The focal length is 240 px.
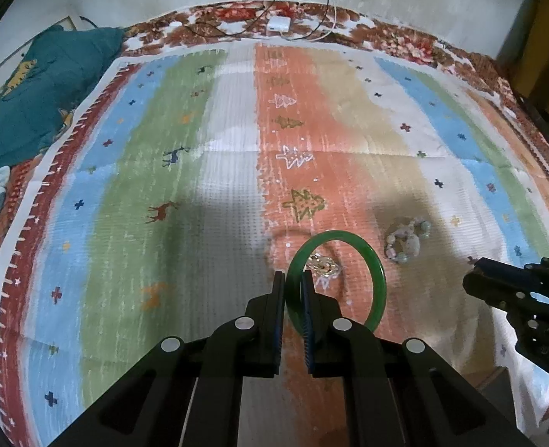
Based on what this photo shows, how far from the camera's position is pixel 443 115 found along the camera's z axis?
0.361 meters

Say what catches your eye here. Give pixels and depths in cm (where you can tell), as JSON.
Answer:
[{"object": "green jade bangle", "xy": [377, 275]}, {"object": "striped rug", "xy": [211, 183], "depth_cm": 24.0}]

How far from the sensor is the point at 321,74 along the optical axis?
1.290ft

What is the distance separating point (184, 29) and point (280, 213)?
73.1 centimetres

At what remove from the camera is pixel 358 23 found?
570 millimetres

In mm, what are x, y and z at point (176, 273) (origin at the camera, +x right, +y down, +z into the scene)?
(-85, 43, 188)

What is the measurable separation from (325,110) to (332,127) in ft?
0.144

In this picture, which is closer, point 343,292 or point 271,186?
point 343,292

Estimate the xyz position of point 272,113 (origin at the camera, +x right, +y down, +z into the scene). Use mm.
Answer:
(-4, -154, 310)

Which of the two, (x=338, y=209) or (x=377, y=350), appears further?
(x=338, y=209)

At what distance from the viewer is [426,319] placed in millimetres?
172

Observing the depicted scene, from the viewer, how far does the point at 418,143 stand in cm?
30.0

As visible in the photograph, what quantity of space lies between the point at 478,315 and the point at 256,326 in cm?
24.5

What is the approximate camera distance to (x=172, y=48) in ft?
1.555

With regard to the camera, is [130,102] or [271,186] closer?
[271,186]

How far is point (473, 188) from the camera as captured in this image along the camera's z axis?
0.259 meters

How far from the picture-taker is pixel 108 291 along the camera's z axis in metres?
0.173

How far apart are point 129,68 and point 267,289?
2.068 ft
